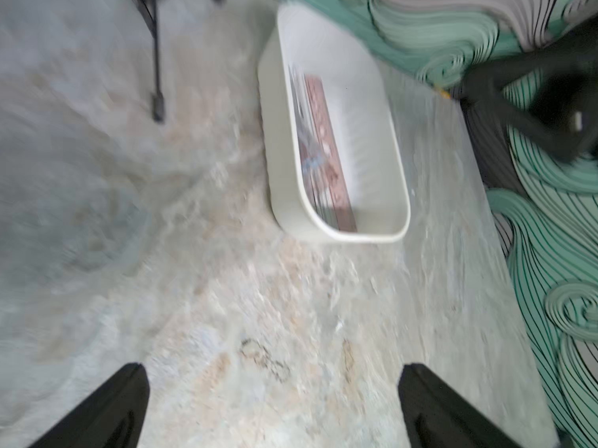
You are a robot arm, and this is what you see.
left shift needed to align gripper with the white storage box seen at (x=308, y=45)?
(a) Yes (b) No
(b) No
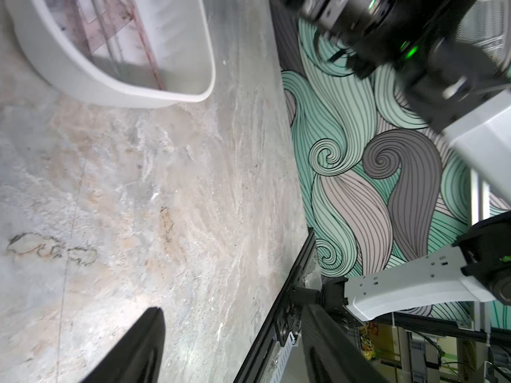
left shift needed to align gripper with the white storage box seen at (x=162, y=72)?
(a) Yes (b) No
(a) Yes
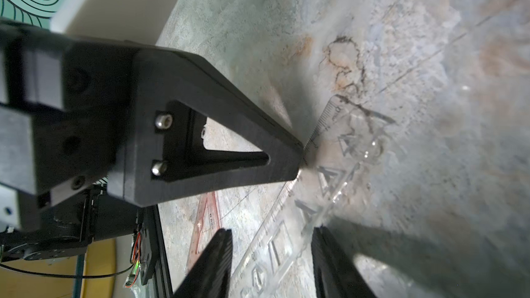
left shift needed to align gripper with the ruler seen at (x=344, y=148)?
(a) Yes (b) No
(b) No
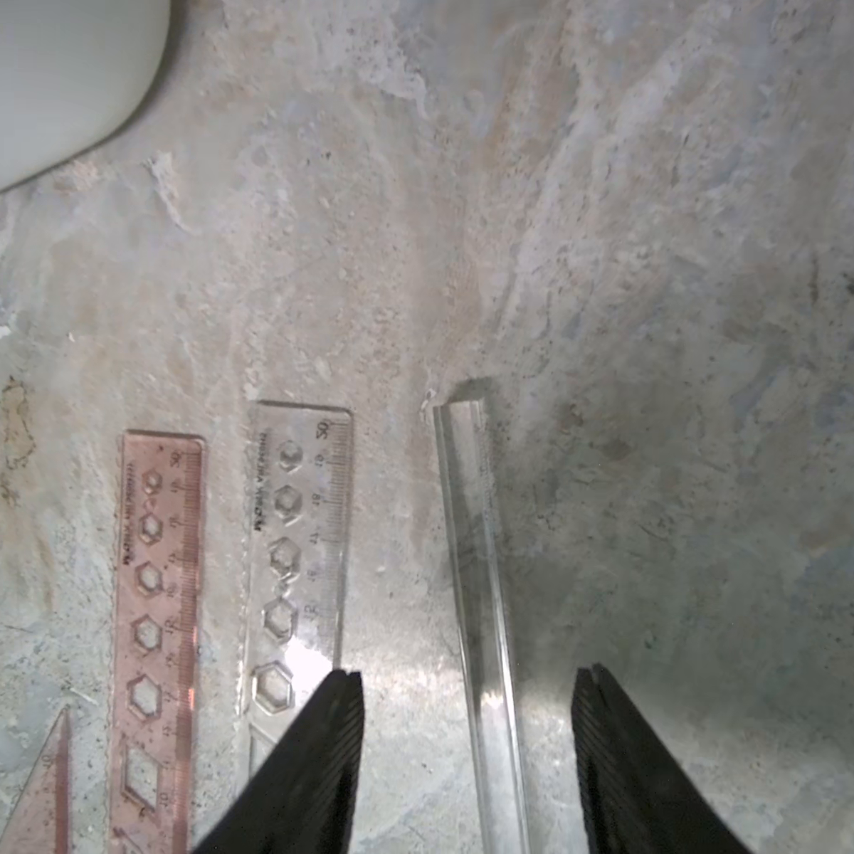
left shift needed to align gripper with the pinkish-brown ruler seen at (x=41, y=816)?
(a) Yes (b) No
(a) Yes
